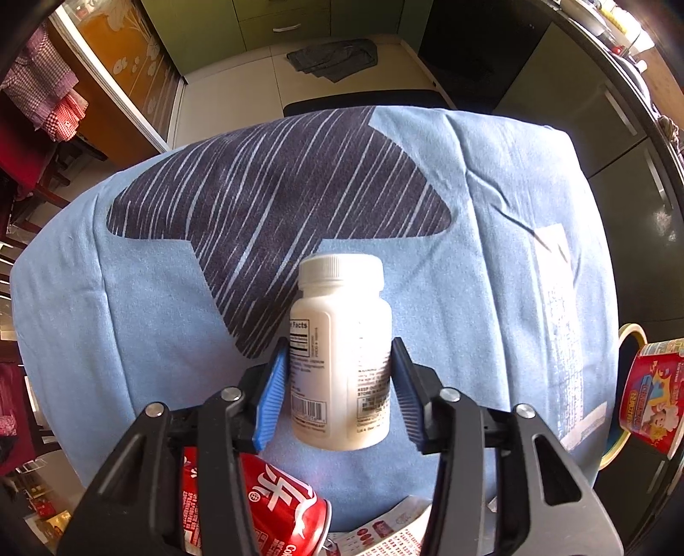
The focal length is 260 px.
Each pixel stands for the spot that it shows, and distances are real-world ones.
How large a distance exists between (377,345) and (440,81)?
138.5cm

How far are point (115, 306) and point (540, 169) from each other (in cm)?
33.1

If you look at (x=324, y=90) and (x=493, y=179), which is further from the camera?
(x=324, y=90)

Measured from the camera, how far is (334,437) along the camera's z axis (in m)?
0.093

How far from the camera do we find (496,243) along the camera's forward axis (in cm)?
14.4

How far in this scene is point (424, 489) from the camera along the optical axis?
127mm

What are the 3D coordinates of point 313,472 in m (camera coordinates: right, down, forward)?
(-0.015, 0.117, 0.129)

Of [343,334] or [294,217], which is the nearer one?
[343,334]

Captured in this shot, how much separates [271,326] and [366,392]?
68mm

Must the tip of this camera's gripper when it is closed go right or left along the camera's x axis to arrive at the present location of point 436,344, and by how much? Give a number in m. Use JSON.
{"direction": "right", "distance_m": 0.056}

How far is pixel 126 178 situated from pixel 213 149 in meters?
0.077

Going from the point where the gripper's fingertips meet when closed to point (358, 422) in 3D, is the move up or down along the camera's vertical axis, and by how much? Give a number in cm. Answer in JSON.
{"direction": "down", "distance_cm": 2.2}

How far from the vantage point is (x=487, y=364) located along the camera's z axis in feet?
0.456

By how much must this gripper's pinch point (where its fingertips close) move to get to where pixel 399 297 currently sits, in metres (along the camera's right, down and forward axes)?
(0.034, -0.026, 0.012)

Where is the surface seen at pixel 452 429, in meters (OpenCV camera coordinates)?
(0.032, 0.042, 0.060)

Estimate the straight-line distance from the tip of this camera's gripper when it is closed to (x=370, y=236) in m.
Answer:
0.063

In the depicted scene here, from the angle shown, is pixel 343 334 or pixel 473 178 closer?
pixel 343 334

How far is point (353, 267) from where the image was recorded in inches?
4.06

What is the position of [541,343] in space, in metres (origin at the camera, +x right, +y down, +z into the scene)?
(0.143, 0.044, 0.141)

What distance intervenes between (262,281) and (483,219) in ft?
0.453

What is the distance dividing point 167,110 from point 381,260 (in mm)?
1415

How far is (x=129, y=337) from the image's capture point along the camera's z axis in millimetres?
136

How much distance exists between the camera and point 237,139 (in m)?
0.134

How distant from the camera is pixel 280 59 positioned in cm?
104.4

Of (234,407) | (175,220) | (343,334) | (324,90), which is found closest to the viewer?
(234,407)

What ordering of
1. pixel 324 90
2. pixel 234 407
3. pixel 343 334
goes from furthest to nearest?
pixel 324 90 → pixel 343 334 → pixel 234 407

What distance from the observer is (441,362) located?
0.458 ft
